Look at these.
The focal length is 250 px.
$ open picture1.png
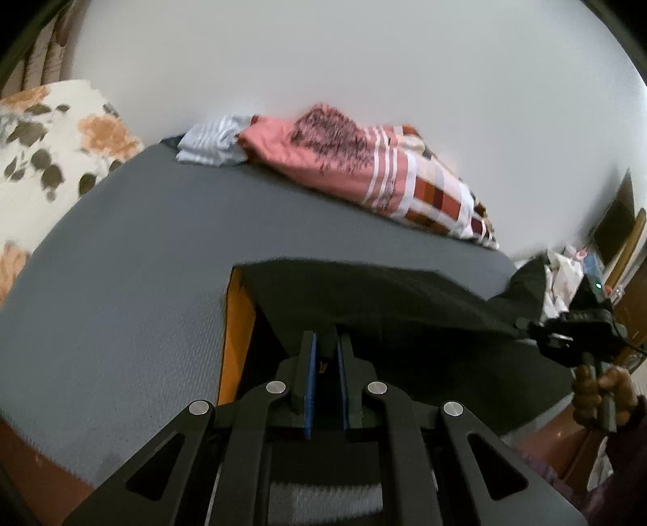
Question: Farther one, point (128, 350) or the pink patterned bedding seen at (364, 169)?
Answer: Of point (128, 350) and the pink patterned bedding seen at (364, 169), the more distant from the viewpoint is the pink patterned bedding seen at (364, 169).

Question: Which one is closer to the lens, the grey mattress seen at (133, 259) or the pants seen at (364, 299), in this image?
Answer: The grey mattress seen at (133, 259) and the pants seen at (364, 299) differ in depth, and the closer of them is the pants.

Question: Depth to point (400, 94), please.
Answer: The distance from the camera to point (400, 94) comes out to 46.8 centimetres.

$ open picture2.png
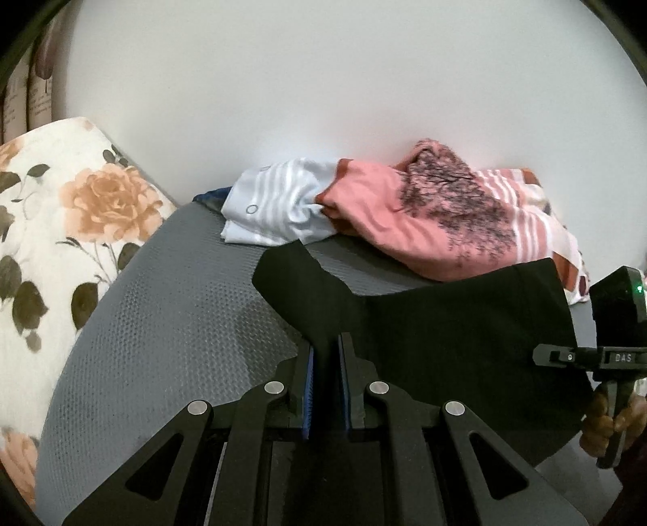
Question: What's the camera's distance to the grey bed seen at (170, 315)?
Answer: The distance between the lens and the grey bed seen at (170, 315) is 19.8 centimetres.

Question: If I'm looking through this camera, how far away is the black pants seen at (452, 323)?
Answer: Seen from the camera, the black pants seen at (452, 323) lie at a depth of 14.9 centimetres.

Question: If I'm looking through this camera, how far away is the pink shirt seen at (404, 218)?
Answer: The range from the camera to the pink shirt seen at (404, 218) is 28.6 centimetres.

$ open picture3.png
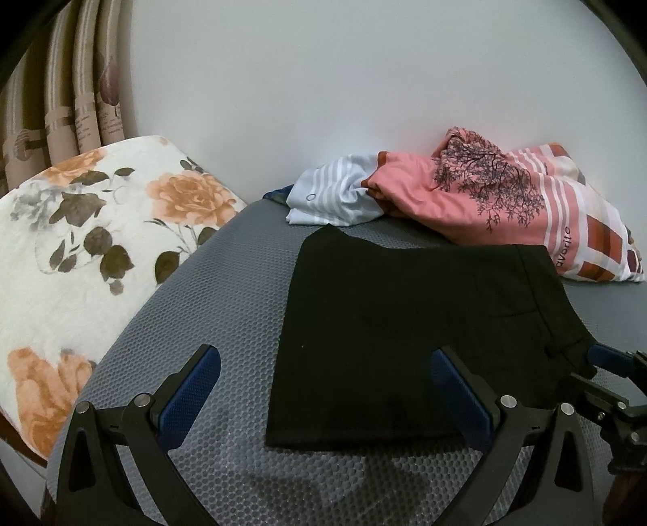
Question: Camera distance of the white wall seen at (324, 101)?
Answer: The estimated depth of the white wall seen at (324, 101) from the camera is 37.4 centimetres.

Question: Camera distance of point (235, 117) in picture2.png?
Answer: The z-distance from the camera to point (235, 117) in picture2.png is 31.7 centimetres.

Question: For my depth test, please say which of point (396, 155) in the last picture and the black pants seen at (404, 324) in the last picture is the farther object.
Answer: Of point (396, 155) in the last picture and the black pants seen at (404, 324) in the last picture, the one sitting further away is point (396, 155) in the last picture.

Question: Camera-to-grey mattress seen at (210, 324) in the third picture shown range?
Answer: The scene depth at the grey mattress seen at (210, 324) in the third picture shown is 22.1 centimetres.

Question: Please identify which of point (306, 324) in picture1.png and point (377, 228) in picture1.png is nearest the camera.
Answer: Comparing how far point (306, 324) in picture1.png and point (377, 228) in picture1.png are from the camera, the nearer is point (306, 324) in picture1.png.

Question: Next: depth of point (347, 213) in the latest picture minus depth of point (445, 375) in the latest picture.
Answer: The additional distance from the camera to point (347, 213) in the latest picture, beyond point (445, 375) in the latest picture, is 25.8 centimetres.

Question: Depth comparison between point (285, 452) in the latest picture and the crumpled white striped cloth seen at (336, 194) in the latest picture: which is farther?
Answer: Between point (285, 452) in the latest picture and the crumpled white striped cloth seen at (336, 194) in the latest picture, the one lying at greater depth is the crumpled white striped cloth seen at (336, 194) in the latest picture.

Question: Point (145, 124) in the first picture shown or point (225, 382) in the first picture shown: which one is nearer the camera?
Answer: Of point (145, 124) in the first picture shown and point (225, 382) in the first picture shown, the shallower in depth is point (225, 382) in the first picture shown.

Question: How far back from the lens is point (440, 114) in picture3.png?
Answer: Point (440, 114) in picture3.png lies at roughly 33.5 centimetres from the camera.

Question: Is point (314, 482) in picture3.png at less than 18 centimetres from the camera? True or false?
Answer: True.

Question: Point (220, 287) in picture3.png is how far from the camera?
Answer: The estimated depth of point (220, 287) in picture3.png from the camera is 26.0 centimetres.

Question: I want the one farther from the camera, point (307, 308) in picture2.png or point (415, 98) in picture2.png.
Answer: Of point (307, 308) in picture2.png and point (415, 98) in picture2.png, the one sitting further away is point (415, 98) in picture2.png.

